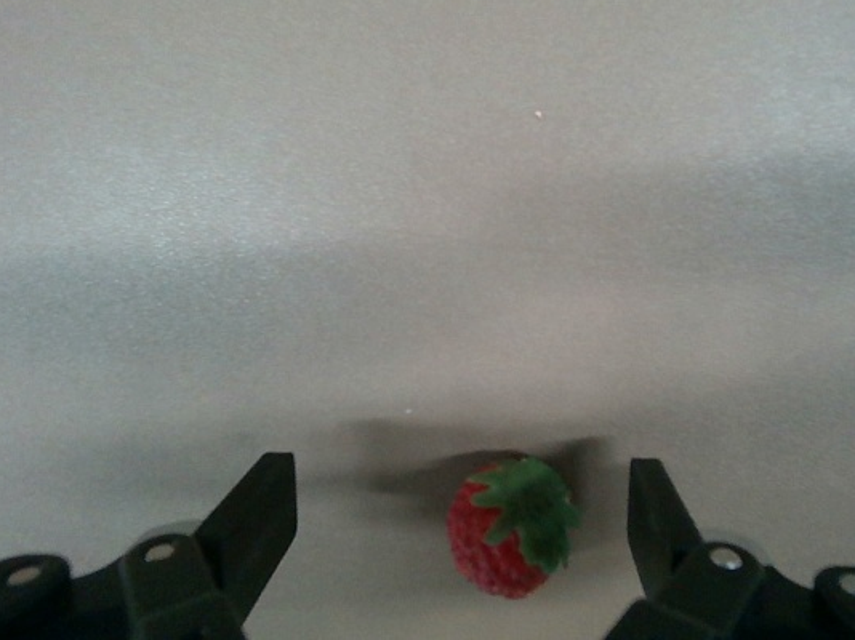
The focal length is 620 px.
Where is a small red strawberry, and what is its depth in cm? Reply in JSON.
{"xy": [513, 512], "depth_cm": 15.0}
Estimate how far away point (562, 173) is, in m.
0.161
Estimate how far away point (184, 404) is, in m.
0.172
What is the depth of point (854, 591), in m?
0.096
